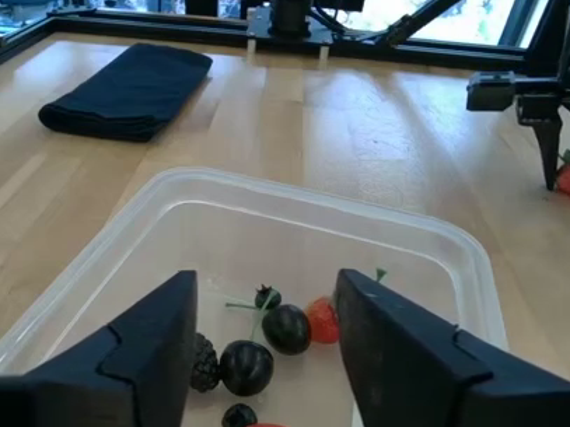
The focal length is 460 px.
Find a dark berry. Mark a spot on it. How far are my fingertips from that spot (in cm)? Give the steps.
Where the fingertips would meet: at (270, 293), depth: about 11.0 cm
Dark berry: at (206, 373), depth: about 22.2 cm
Forward = object depth - fingertip depth = 22.2 - 11.0 = 11.2 cm
Right of the fingertips: about -2.1 cm
Down from the fingertips: about 5.9 cm
Total distance = sqrt(forward^2 + right^2 + down^2) = sqrt(11.2^2 + (-2.1)^2 + 5.9^2) = 12.8 cm
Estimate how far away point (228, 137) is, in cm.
44.2
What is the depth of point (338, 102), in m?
0.535
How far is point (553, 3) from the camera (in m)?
0.624
